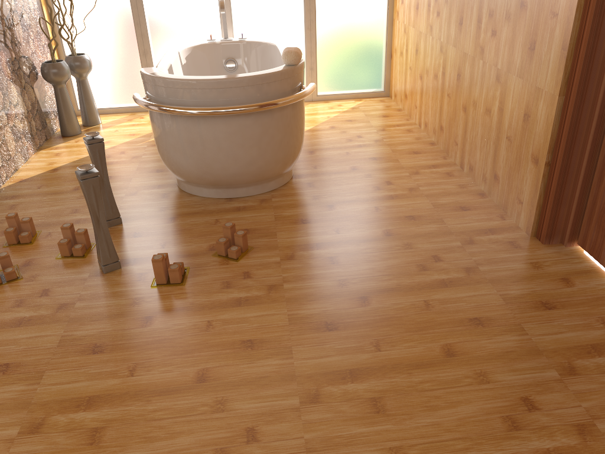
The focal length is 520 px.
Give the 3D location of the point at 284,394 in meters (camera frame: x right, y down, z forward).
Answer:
(-0.06, 0.52, 1.64)

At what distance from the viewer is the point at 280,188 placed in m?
3.01

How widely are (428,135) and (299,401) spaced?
259cm

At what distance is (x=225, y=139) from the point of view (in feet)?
8.54

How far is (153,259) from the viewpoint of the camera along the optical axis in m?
2.14

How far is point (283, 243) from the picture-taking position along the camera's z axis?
8.06 ft

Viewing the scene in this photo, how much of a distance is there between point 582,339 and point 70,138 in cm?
362

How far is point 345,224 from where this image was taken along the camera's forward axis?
261 centimetres

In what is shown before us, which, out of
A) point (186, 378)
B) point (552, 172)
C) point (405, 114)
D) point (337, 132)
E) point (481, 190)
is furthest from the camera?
point (405, 114)

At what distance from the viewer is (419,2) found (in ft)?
12.1

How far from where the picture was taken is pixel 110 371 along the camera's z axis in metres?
1.75

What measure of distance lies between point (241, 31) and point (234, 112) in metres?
2.18

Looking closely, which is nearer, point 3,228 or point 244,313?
point 244,313

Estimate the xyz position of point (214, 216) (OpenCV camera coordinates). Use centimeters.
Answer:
(-46, -6, 273)

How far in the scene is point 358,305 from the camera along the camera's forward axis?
6.65 ft

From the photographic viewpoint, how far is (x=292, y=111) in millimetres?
2725

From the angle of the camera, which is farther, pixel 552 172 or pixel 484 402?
pixel 552 172

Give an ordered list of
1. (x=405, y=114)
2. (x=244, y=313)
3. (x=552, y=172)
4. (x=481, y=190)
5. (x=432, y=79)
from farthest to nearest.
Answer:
(x=405, y=114) > (x=432, y=79) > (x=481, y=190) > (x=552, y=172) > (x=244, y=313)

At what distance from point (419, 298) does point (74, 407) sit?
127cm

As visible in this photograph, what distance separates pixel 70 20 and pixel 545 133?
369cm

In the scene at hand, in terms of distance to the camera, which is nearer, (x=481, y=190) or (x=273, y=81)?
(x=273, y=81)

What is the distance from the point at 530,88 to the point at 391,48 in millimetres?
2375

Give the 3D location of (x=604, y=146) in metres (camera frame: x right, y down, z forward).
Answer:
(1.21, -0.32, 2.10)
